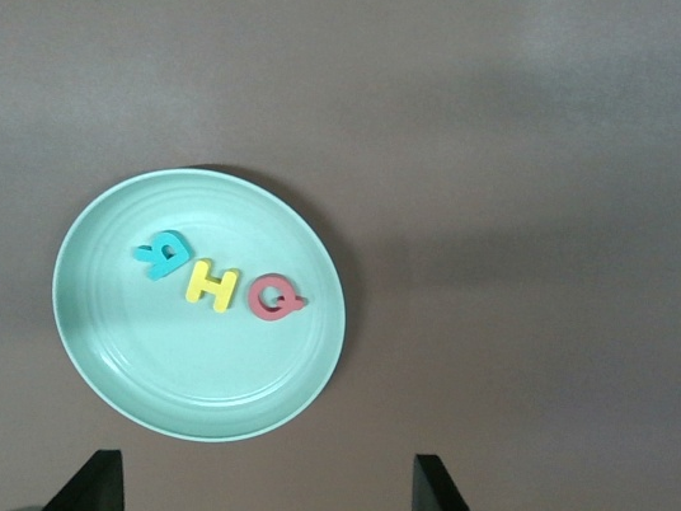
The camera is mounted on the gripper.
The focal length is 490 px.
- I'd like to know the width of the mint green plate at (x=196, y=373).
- 19.8 cm
